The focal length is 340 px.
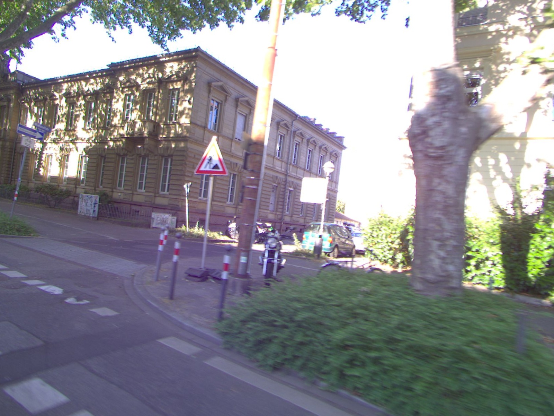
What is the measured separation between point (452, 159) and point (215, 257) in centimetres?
852

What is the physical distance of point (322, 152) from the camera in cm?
3586

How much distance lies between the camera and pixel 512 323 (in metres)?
5.19

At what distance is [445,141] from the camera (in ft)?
14.1

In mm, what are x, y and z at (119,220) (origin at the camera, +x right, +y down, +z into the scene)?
(-9299, 724, 19794)

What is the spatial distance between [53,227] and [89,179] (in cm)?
1321

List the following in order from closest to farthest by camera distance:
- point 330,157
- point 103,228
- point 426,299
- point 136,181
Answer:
point 426,299 < point 103,228 < point 136,181 < point 330,157

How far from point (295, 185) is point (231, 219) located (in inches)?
356

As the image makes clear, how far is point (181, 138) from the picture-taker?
67.3ft

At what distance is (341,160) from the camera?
4037 cm

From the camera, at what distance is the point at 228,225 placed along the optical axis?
80.9 feet

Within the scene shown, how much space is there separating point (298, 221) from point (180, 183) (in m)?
15.0

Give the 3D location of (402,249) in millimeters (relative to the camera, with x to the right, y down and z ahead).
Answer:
(4290, 1387, 11870)

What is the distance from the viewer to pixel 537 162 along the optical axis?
42.6 feet

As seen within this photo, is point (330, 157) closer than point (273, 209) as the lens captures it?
No

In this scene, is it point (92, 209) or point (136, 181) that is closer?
point (92, 209)

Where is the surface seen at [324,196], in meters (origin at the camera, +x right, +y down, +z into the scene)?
(1.82, -0.43, 13.39)

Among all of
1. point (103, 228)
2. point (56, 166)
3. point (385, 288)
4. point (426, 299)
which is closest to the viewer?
point (426, 299)

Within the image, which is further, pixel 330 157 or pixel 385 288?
pixel 330 157

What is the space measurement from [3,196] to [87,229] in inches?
697

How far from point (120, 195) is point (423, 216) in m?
22.6

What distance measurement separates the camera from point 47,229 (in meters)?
12.9

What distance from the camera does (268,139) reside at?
6.40 metres
